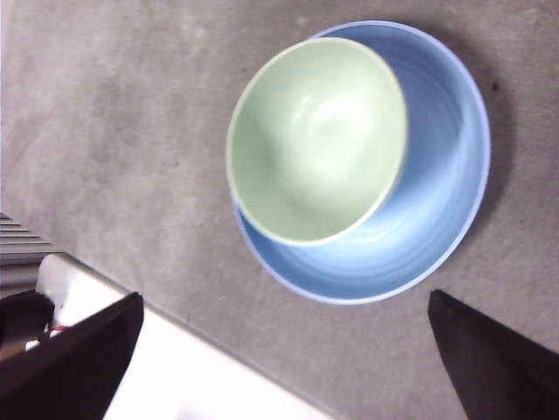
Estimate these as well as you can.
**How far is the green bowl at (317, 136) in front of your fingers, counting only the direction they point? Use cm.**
21.5 cm.

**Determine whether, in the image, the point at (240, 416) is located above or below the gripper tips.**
Below.

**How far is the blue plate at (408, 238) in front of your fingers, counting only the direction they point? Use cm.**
14.5 cm.

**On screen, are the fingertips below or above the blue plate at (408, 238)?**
Below.

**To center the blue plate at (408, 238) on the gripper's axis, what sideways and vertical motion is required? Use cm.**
Right 8.5 cm, then down 4.7 cm.

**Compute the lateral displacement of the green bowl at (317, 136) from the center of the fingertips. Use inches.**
Right 1.0 in.

